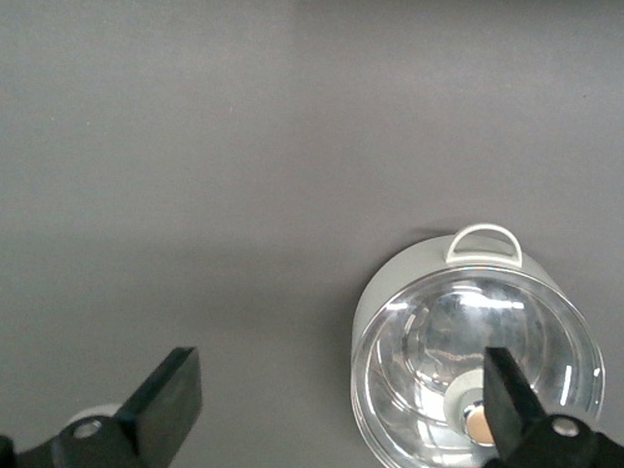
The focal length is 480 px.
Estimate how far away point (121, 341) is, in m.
0.597
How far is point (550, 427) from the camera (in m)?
0.105
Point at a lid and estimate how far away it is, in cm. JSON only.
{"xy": [417, 361], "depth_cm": 57.0}
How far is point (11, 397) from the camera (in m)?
0.609
